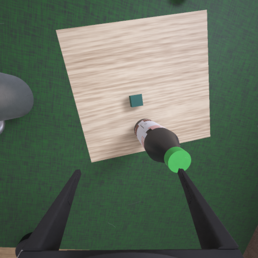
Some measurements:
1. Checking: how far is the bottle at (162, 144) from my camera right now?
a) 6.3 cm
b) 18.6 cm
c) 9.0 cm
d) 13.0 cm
b
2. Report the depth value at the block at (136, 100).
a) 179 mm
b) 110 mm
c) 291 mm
c
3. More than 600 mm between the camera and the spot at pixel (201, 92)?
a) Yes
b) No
b
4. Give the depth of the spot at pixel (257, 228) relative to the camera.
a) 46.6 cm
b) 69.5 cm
a
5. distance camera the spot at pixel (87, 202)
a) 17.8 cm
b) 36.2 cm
b
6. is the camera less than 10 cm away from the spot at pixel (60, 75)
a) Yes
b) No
b
